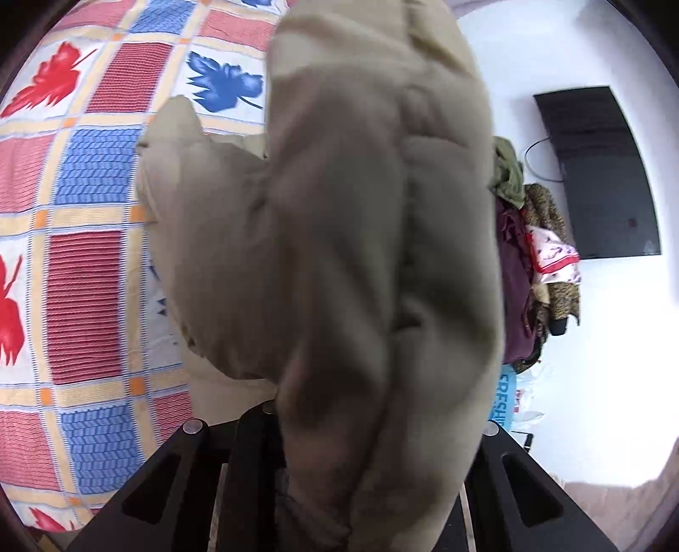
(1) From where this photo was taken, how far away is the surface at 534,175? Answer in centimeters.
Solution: 76.2 cm
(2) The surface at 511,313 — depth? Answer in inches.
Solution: 21.7 in
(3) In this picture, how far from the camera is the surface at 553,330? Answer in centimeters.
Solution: 55.9 cm
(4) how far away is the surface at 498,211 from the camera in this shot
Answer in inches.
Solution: 24.8 in
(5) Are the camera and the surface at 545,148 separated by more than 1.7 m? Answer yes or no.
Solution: no
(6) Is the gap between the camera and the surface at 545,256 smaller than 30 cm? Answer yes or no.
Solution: no
